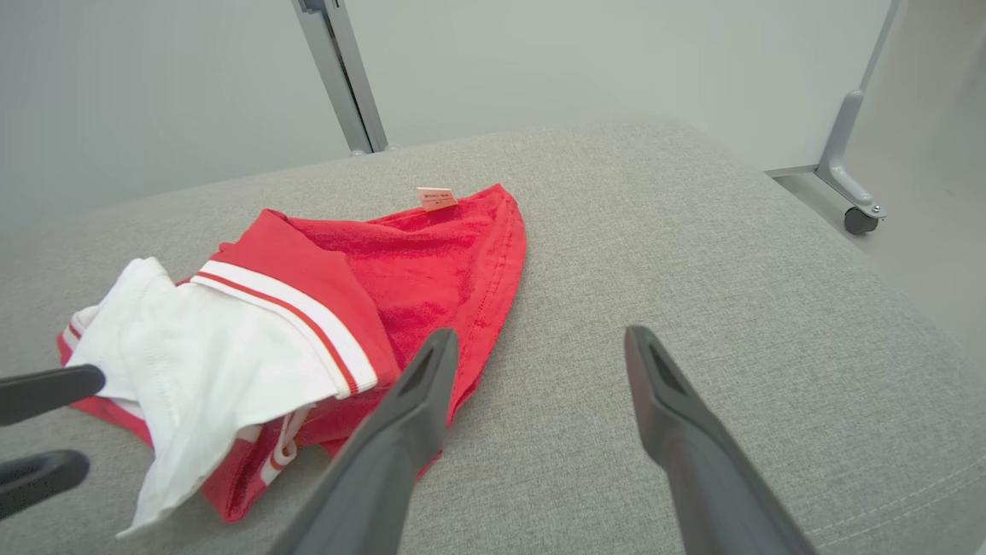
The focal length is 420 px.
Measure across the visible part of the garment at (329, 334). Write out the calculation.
Physical size ~ 26.7 cm
Edges: (106, 420), (523, 260)
Size in pixels = sqrt((523 - 106)**2 + (420 - 260)**2) = 447 px
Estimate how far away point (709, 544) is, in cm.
6.2
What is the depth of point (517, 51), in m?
0.739
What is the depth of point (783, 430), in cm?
22.0
